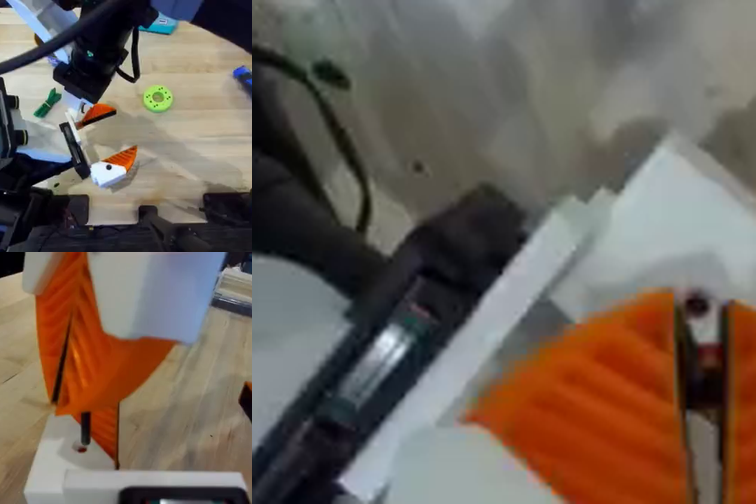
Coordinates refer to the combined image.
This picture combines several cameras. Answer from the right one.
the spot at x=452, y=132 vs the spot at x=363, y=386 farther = the spot at x=452, y=132
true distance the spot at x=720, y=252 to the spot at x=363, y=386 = 7.5 centimetres
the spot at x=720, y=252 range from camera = 22.1 centimetres
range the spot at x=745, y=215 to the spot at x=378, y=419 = 8.3 centimetres
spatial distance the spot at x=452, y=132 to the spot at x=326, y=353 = 19.3 centimetres
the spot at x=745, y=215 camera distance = 22.0 centimetres
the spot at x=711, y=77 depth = 37.2 centimetres
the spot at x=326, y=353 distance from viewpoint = 22.7 centimetres
